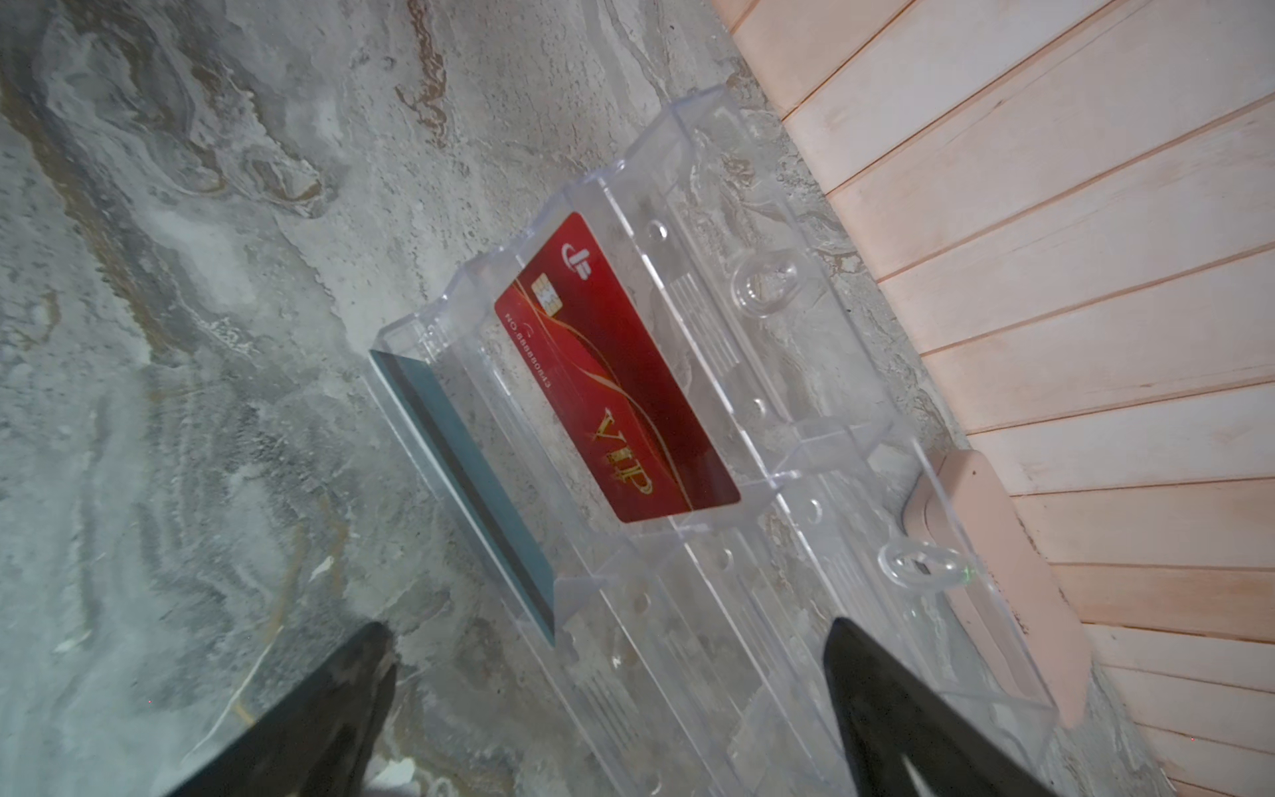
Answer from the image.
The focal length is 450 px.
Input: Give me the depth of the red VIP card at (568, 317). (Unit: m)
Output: 0.131
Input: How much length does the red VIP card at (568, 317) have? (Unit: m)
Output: 0.084
